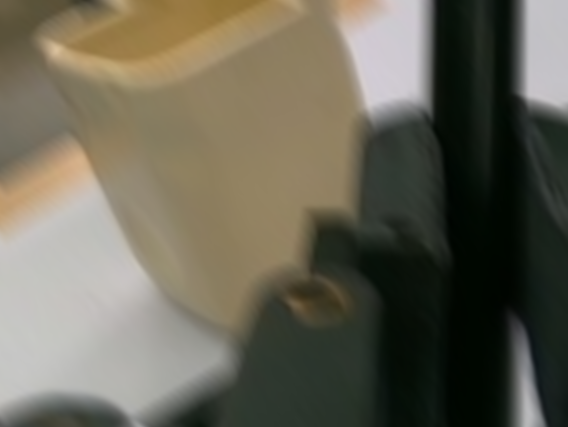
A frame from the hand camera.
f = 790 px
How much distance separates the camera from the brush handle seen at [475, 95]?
84 mm
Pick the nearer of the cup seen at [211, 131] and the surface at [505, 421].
The surface at [505, 421]
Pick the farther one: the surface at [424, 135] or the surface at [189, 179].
The surface at [189, 179]
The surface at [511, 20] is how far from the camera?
83 mm
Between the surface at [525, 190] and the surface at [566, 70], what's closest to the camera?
The surface at [525, 190]
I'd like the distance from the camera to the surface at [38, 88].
2290 mm
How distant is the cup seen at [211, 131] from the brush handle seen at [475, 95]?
159 mm
